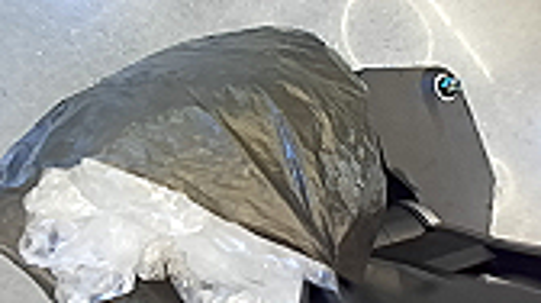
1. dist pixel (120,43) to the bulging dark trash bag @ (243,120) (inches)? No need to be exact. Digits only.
25
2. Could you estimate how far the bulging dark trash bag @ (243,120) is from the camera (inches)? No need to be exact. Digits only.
6
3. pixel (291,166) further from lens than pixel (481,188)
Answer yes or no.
no
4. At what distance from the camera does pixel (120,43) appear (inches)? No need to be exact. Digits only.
26
